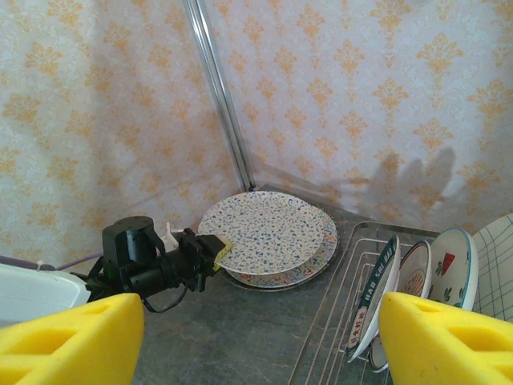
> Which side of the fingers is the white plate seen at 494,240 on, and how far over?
Right 30.4 cm
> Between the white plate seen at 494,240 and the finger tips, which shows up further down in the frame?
The finger tips
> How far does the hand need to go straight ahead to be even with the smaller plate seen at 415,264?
Approximately 26.6 cm
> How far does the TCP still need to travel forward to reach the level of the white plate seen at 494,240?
Approximately 26.6 cm
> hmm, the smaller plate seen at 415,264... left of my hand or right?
Right
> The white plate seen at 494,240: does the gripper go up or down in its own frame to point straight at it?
Down
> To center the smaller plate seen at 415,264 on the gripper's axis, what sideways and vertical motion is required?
Right 21.0 cm, down 20.2 cm
